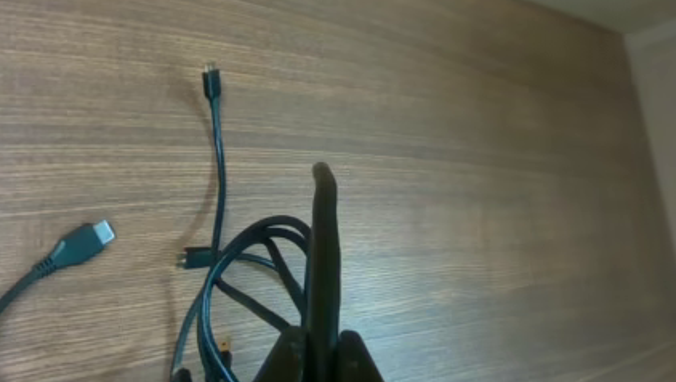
Question: The spot at [495, 360] or the spot at [143, 307]: which one is nearer the camera?
Answer: The spot at [143, 307]

Question: Are the camera and the spot at [37, 281] separated by more than 20 cm? True or false?
Answer: True

Question: please estimate depth for the spot at [338, 381]
Report lengths in centimeters.
Answer: About 7.3 cm

Question: how far away is the spot at [599, 358] from the camera in this shot
Report lengths in centimeters.
Answer: About 67.7 cm

Question: What's the depth to the spot at [111, 12], in centimeters?
Answer: About 38.2 cm

Question: What's the camera depth reading for the spot at [101, 291], in centimeters?
Answer: About 34.5 cm

